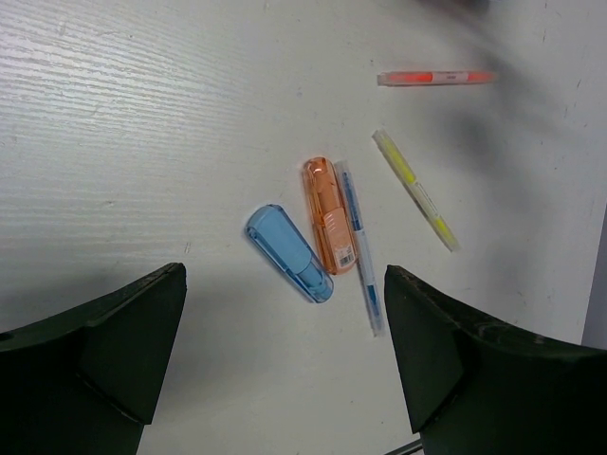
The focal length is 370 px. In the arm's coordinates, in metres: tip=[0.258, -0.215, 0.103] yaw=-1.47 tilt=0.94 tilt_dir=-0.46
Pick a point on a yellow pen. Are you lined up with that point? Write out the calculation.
Yellow pen: pixel (389, 149)
Going straight down, the gripper lands at: (199, 242)
Gap right in the picture ≈ 0.153 m
Gap up in the picture ≈ 0.062 m
Picture right, in the arm's axes = (cos(yaw), sin(yaw)) = (cos(-1.47), sin(-1.47)) = (0.101, -0.995)
Picture up, in the arm's axes = (-sin(yaw), cos(yaw)) = (0.995, 0.101)
Move = gap right · picture right + gap up · picture up = 0.153 · (0.101, -0.995) + 0.062 · (0.995, 0.101) = (0.077, -0.146) m
Goal = tip + move = (0.258, -0.215) + (0.077, -0.146) = (0.335, -0.361) m
Distance to move = √(0.077² + (-0.146)²) = 0.165 m
Lined up (within 0.02 m)? 0.165 ≥ 0.02, so no
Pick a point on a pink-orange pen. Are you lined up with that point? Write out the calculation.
Pink-orange pen: pixel (396, 78)
Going straight down, the gripper lands at: (199, 242)
Gap right in the picture ≈ 0.154 m
Gap up in the picture ≈ 0.115 m
Picture right, in the arm's axes = (cos(yaw), sin(yaw)) = (cos(-1.47), sin(-1.47)) = (0.101, -0.995)
Picture up, in the arm's axes = (-sin(yaw), cos(yaw)) = (0.995, 0.101)
Move = gap right · picture right + gap up · picture up = 0.154 · (0.101, -0.995) + 0.115 · (0.995, 0.101) = (0.130, -0.142) m
Goal = tip + move = (0.258, -0.215) + (0.130, -0.142) = (0.388, -0.357) m
Distance to move = √(0.130² + (-0.142)²) = 0.193 m
Lined up (within 0.02 m)? 0.193 ≥ 0.02, so no
